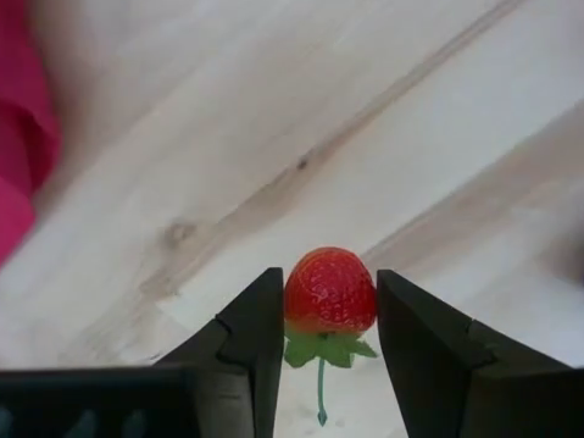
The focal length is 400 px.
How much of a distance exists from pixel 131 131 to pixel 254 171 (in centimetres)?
4.5

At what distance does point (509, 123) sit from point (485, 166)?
0.055 feet

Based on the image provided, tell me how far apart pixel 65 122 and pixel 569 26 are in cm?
17.5

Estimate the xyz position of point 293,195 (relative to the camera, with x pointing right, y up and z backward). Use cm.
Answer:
(0.1, 0.9, -15.1)

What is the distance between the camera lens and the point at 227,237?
15.7cm

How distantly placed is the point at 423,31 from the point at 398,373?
107 millimetres

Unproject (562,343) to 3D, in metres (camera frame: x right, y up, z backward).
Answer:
(0.127, -0.058, -0.181)

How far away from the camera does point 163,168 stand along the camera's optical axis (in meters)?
0.146

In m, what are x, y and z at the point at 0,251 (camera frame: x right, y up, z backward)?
(-0.111, -0.013, -0.151)

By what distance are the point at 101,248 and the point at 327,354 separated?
0.104 m

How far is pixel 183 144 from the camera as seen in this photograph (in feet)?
0.467

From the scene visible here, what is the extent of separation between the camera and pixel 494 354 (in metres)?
0.061

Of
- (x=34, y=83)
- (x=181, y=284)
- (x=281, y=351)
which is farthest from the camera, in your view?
(x=181, y=284)

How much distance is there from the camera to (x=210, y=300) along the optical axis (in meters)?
0.168

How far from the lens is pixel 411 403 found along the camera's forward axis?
8.1 cm

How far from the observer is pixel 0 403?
36 millimetres

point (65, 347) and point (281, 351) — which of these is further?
point (65, 347)

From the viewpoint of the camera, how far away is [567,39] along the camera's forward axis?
0.429ft

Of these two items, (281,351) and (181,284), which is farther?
(181,284)

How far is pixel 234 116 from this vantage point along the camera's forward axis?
0.139m

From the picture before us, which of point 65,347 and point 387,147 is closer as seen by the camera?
point 387,147

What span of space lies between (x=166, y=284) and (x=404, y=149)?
0.109 meters

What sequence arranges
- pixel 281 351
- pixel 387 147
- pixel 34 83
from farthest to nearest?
1. pixel 387 147
2. pixel 34 83
3. pixel 281 351
